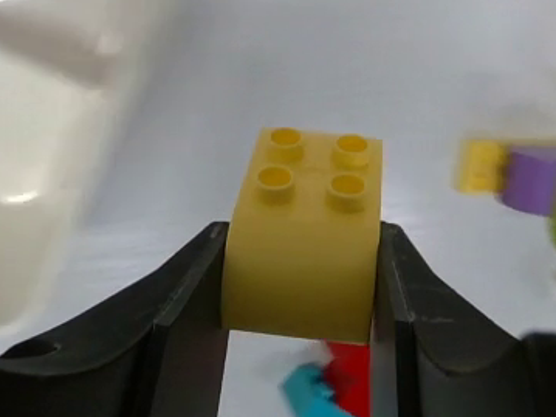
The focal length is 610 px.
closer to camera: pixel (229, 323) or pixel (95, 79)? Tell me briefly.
Should be pixel (229, 323).
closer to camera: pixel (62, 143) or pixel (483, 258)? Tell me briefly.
Should be pixel (62, 143).
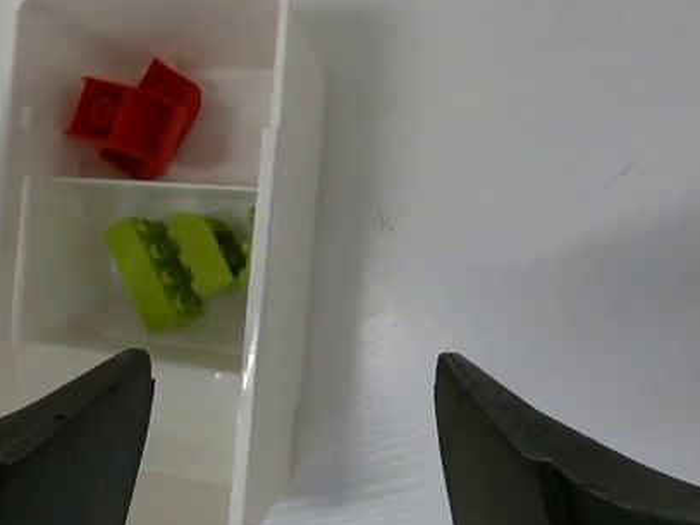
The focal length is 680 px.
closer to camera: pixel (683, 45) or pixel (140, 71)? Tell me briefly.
Should be pixel (683, 45).
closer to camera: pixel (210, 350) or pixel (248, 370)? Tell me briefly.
Should be pixel (248, 370).
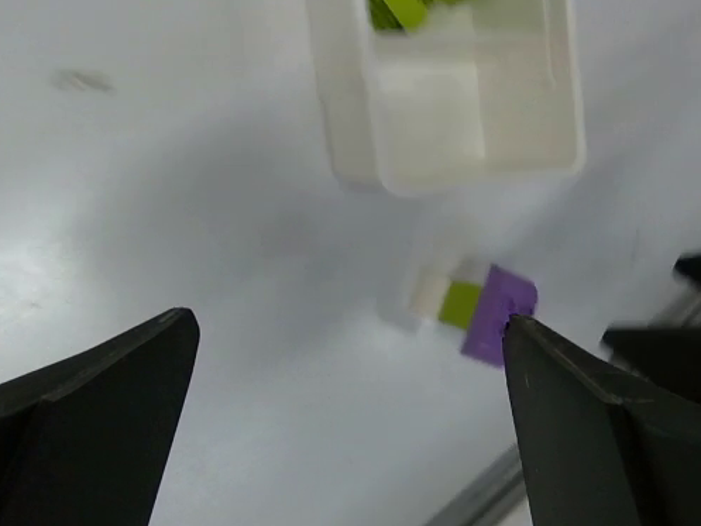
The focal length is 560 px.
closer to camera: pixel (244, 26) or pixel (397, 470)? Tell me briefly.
Should be pixel (244, 26).
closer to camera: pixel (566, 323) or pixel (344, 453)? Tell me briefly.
Should be pixel (344, 453).
